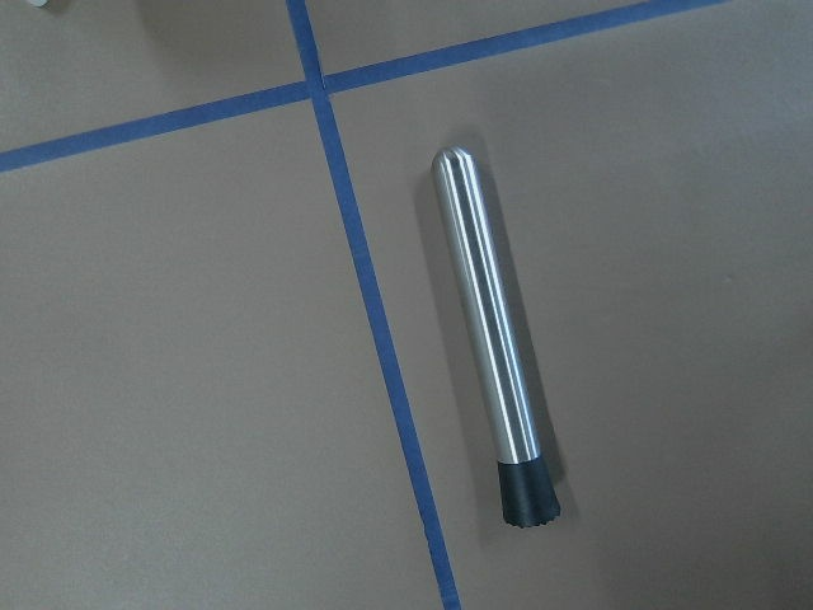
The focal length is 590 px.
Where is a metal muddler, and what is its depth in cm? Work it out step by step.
Position in the image: (526, 488)
Edges: (443, 151), (534, 523)
Apparent size = √((534 − 443)² + (523 − 151)²) = 383 px
Real size ≈ 20.6 cm
Distance from the camera = focal length × real size / apparent size = 590 × 20.6 / 383 = 31.7 cm
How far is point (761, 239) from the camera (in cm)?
34.6
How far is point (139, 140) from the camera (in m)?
0.31
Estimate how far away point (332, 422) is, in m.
0.33
